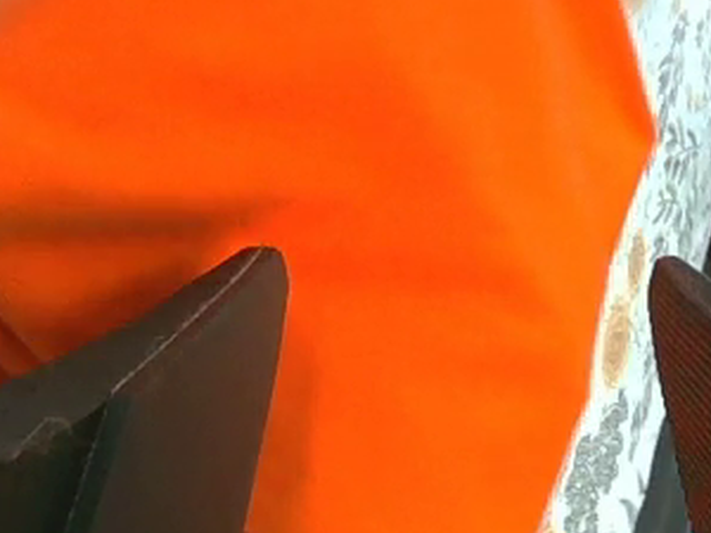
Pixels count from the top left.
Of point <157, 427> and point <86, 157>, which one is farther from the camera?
point <86, 157>
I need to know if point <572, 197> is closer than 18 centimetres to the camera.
No
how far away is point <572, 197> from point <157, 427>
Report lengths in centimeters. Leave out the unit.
18.6
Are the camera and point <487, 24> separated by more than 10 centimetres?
Yes
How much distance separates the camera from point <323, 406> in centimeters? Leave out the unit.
17.5
